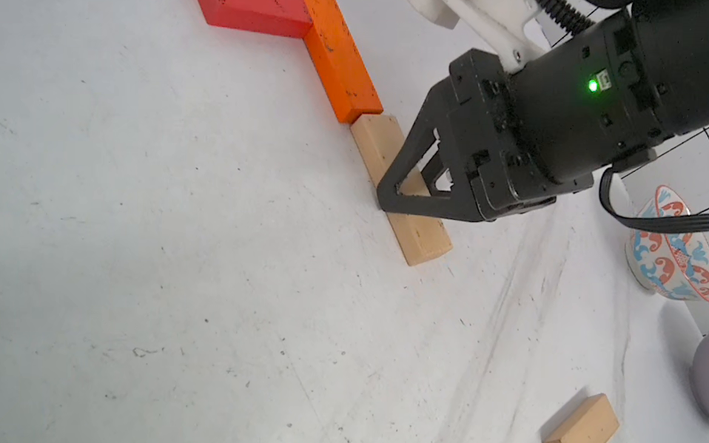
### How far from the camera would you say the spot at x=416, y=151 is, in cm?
26.2

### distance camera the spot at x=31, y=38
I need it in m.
0.223

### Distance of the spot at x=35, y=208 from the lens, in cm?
19.6

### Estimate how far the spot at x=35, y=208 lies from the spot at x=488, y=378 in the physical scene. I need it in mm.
236

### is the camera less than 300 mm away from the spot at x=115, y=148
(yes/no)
Yes.

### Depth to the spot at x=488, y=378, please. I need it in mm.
291

